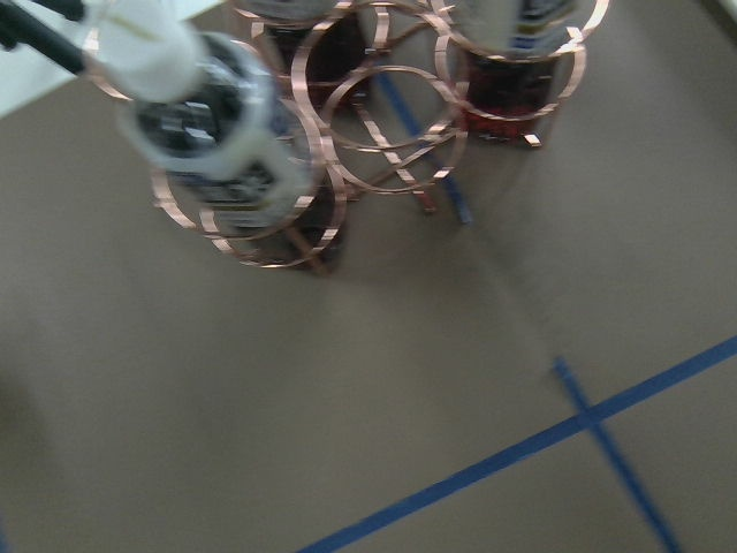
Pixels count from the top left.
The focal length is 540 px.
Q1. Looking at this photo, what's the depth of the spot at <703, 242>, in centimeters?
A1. 34.4 cm.

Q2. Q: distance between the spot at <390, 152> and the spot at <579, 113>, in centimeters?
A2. 13.3 cm.

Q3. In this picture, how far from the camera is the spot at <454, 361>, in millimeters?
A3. 345 mm.

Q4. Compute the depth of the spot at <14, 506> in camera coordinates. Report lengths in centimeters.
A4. 35.9 cm.

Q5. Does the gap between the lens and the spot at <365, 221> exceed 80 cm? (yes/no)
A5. No.

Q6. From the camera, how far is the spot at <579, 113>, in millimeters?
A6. 370 mm.

